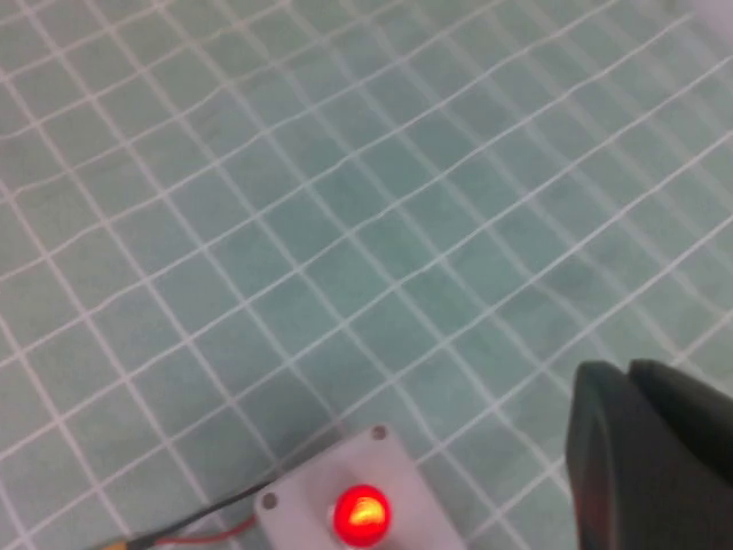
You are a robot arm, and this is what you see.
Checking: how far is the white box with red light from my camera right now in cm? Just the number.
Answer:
30.6
